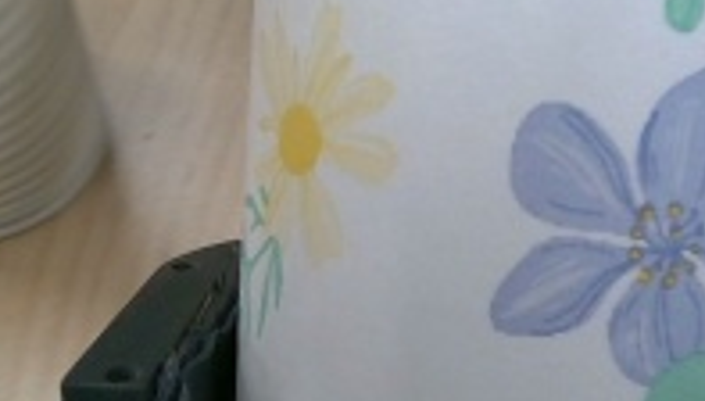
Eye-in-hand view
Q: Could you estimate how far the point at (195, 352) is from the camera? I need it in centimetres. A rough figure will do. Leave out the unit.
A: 8
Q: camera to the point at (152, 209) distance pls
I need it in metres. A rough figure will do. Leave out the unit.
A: 0.22
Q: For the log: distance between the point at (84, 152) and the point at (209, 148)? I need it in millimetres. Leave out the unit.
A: 34
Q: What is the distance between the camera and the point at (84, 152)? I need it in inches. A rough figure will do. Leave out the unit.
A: 8
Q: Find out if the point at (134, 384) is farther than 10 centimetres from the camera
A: No
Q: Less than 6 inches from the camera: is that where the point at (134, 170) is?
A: No
